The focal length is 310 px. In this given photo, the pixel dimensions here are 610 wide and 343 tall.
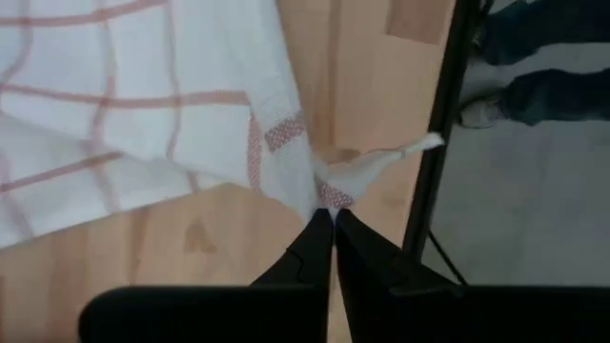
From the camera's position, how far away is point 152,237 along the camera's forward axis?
252mm

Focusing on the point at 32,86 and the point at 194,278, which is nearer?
the point at 32,86

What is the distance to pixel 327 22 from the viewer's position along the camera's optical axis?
22.9 cm

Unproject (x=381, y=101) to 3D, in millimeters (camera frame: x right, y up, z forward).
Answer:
(59, 58, 245)

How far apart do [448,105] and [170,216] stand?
0.24m

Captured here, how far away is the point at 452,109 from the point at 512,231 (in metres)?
1.00

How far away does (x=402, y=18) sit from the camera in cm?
23.3

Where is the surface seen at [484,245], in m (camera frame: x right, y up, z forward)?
(0.601, -0.240, 1.039)

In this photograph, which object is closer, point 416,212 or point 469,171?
point 416,212

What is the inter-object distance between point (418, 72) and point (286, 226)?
16.4 centimetres

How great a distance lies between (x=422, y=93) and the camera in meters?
0.25

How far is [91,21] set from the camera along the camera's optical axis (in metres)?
0.21

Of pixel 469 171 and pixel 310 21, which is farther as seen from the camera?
pixel 469 171

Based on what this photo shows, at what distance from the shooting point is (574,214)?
1.05 m

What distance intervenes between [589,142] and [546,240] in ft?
1.16

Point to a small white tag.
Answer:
[396,157]

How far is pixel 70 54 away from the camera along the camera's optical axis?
0.697 feet

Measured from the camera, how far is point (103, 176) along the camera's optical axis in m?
0.23
